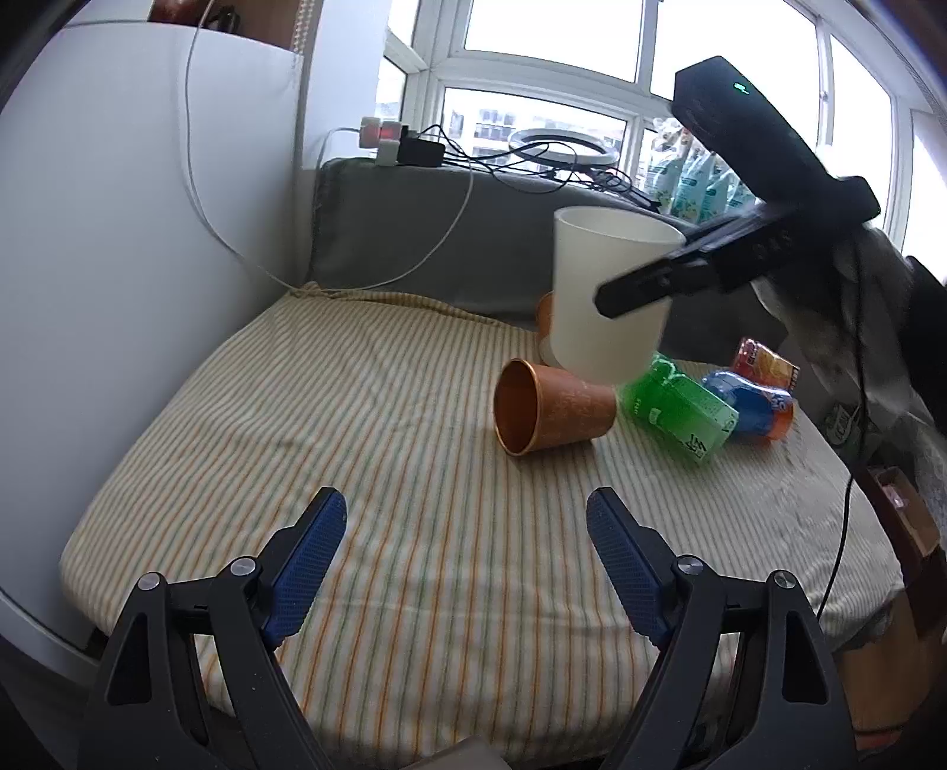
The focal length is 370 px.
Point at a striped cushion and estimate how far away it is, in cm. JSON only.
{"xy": [468, 610], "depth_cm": 17.5}
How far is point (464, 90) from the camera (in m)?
0.933
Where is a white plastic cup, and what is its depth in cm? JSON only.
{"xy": [599, 244], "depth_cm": 16.2}
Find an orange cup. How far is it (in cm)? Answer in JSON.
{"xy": [544, 407], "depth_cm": 24.9}
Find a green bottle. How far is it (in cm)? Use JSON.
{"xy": [666, 399], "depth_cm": 30.2}
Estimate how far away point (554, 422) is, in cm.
25.4
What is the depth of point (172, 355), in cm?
30.0
